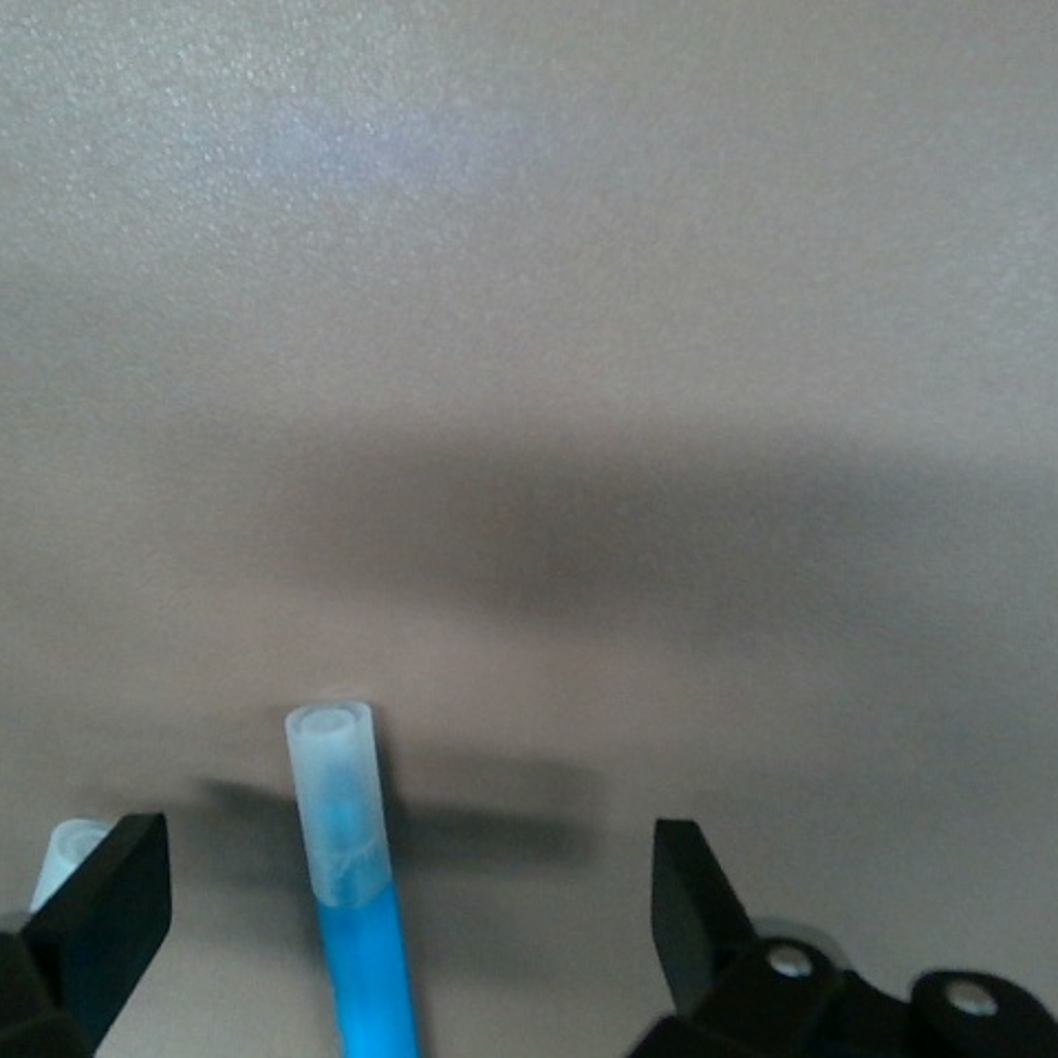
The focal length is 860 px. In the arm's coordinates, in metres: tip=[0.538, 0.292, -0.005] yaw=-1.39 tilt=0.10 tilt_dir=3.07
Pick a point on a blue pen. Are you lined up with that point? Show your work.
Blue pen: at (351, 882)
Where the gripper would land: (421, 838)
Error right in the image ≈ -0.012 m
Error up in the image ≈ -0.004 m
Image right, in the arm's axes = (cos(yaw), sin(yaw)) = (cos(-1.39), sin(-1.39)) = (0.180, -0.984)
Image up, in the arm's axes = (-sin(yaw), cos(yaw)) = (0.984, 0.180)
Move = error right · image right + error up · image up = -0.012 · (0.180, -0.984) + (-0.004) · (0.984, 0.180) = (-0.006, 0.011) m
Goal = tip + move = (0.538, 0.292) + (-0.006, 0.011) = (0.532, 0.303) m
Distance to move = √((-0.006)² + 0.011²) = 0.013 m
Lined up (within 0.02 m)? 0.013 < 0.02, so yes
